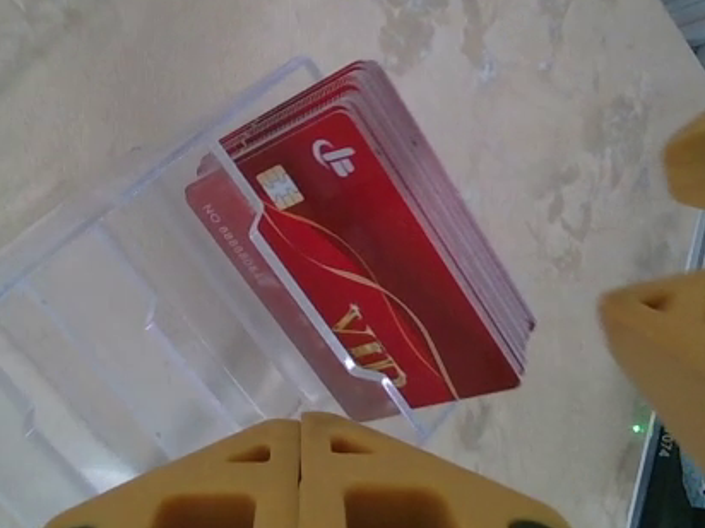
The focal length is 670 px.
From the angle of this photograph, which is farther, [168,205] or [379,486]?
[168,205]

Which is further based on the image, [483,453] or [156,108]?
[483,453]

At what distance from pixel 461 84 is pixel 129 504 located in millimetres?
264

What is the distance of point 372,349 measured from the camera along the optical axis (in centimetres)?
18.5

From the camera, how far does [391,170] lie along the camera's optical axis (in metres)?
0.151

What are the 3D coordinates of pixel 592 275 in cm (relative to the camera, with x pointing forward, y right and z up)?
(35.5, 12.2, -0.5)

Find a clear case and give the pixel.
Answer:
[77, 344]

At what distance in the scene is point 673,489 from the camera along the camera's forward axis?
1.208 feet

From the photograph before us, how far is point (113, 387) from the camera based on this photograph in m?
0.189

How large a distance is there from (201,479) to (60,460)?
0.125 metres

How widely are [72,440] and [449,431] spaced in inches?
5.93

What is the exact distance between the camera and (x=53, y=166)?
18.1cm

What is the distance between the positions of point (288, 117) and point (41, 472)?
11.4 centimetres

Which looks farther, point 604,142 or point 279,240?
point 604,142

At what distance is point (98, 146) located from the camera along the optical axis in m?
0.190

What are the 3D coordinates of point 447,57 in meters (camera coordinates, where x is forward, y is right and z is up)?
(0.296, 0.042, 0.093)

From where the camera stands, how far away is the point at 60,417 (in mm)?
179

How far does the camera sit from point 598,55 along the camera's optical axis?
0.380m
